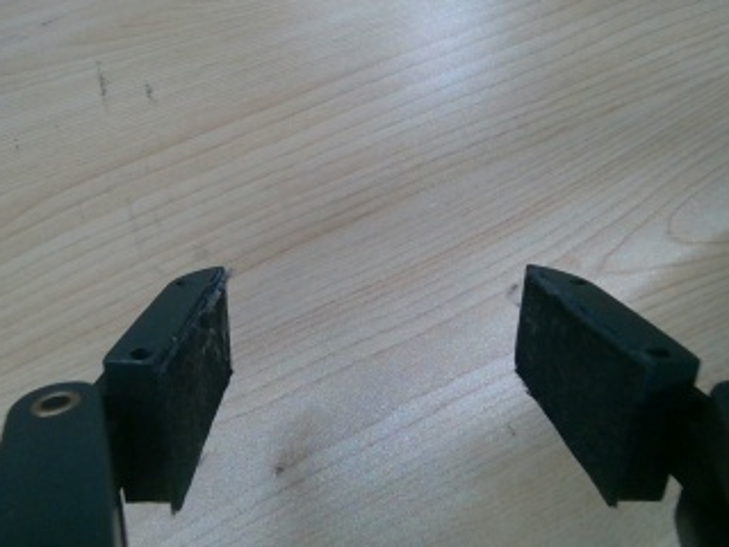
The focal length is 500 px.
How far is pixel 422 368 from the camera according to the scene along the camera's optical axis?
15.1 centimetres

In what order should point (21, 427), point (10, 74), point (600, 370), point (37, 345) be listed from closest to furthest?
point (21, 427) → point (600, 370) → point (37, 345) → point (10, 74)

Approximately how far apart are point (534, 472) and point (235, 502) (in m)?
0.08

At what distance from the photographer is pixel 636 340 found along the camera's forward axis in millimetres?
75

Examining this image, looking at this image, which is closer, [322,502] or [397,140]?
[322,502]

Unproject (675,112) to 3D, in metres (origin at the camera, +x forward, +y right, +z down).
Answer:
(0.201, 0.120, -0.062)

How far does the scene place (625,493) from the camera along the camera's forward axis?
0.08 m

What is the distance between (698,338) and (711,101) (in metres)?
0.11

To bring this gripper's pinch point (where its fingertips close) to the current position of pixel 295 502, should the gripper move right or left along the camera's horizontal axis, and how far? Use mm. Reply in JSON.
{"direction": "left", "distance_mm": 19}

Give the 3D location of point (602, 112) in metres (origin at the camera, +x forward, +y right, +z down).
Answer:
(0.203, 0.094, -0.064)

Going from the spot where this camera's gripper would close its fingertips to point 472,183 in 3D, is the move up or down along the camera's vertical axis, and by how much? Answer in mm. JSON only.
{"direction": "up", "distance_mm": 41}

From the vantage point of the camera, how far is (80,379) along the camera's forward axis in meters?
0.15

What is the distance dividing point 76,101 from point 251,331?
0.16 metres

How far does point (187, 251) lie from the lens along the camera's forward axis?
0.579 ft

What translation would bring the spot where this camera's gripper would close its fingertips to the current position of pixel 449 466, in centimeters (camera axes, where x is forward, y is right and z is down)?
(2.2, 2.3, 4.5)

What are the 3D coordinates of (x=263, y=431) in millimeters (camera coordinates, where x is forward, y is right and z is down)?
(142, -30, 46)

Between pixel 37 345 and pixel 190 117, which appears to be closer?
pixel 37 345

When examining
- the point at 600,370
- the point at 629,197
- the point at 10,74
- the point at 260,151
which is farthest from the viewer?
the point at 10,74

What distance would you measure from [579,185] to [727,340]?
6.7cm

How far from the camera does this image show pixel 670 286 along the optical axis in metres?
0.16

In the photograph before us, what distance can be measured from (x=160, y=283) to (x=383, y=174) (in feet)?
0.30

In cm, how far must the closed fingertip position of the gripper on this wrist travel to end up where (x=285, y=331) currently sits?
5.3

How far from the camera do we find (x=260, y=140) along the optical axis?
0.20 m

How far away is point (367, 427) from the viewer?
14.2cm

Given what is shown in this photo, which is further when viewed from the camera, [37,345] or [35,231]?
[35,231]

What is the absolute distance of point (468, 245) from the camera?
17.3 cm

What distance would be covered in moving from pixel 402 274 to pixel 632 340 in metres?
0.10
